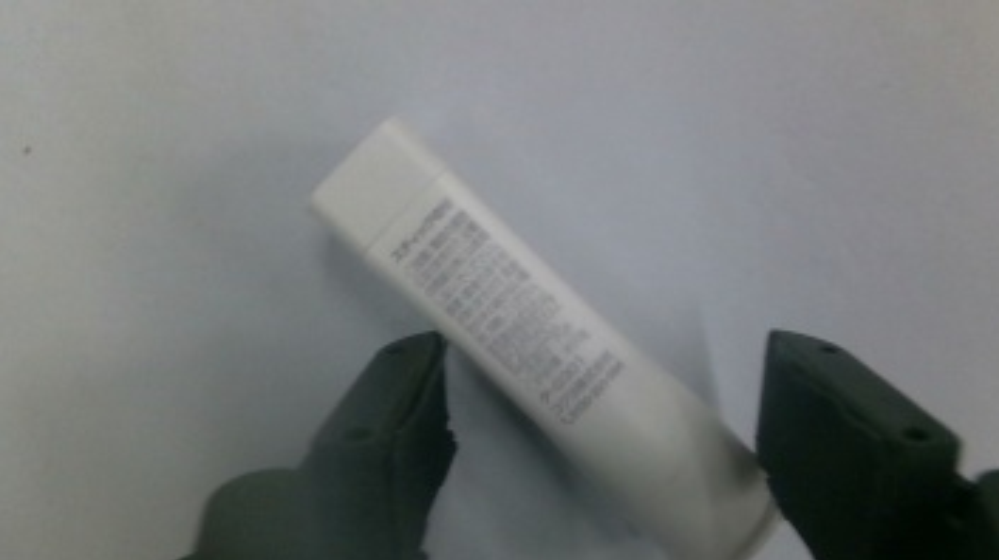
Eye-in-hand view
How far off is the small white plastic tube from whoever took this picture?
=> Roughly 0.098 m from the viewpoint.
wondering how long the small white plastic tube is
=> It's 0.089 m long.
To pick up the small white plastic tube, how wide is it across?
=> That'd be about 0.018 m.
